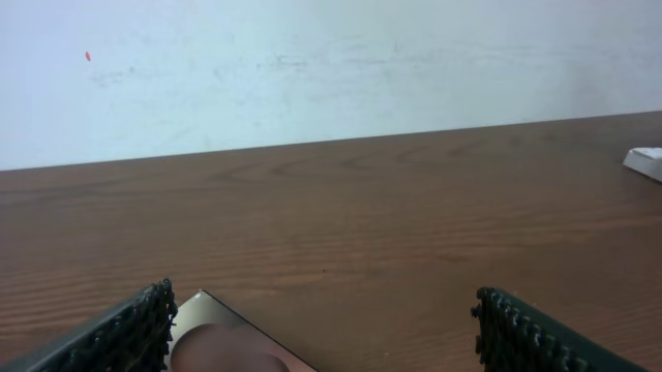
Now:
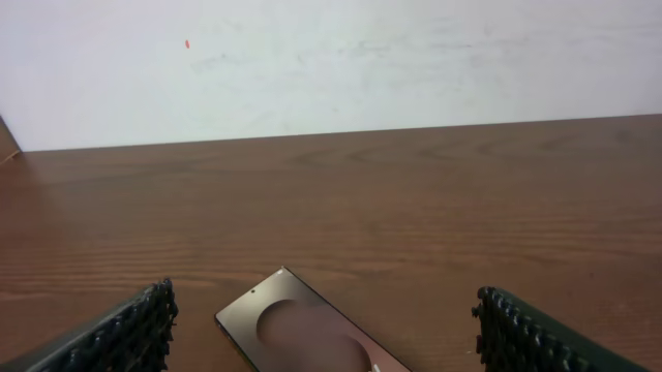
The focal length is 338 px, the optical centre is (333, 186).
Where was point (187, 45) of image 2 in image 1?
[88, 58]
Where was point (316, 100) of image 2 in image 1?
[236, 115]
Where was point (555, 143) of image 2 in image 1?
[462, 149]
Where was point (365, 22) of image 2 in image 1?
[281, 37]
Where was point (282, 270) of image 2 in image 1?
[200, 293]
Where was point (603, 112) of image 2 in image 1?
[500, 120]
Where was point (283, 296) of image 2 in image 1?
[202, 320]
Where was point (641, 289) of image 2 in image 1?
[530, 276]
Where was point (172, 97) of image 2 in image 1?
[72, 114]
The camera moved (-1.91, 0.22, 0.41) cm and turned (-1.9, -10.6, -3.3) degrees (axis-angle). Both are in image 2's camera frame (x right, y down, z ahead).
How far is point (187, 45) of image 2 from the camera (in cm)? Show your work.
Same point in image 1: (88, 58)
Lens distortion: small
With the camera's turn undone = (88, 58) rotated by (1.9, 10.6, 3.3) degrees = (178, 48)
Disparity in x = 178 - 187 = -9 px, too small to triangulate
Depth by eye ≈ 52.0 cm
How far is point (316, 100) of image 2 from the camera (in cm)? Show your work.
Same point in image 1: (236, 115)
Lens distortion: small
With the camera's turn undone = (236, 115) rotated by (1.9, 10.6, 3.3) degrees = (305, 102)
Disparity in x = 305 - 316 = -11 px
Pixels from centre = 305 - 333 = -28 px
Depth = (focal length × move right - pixels from centre × move ahead) / disparity = (338 × (-1.91) - (-28) × 0.41) / (-11) = (-645.58 - (-11.48)) / (-11) = -634.1 / (-11) = 57.6 cm
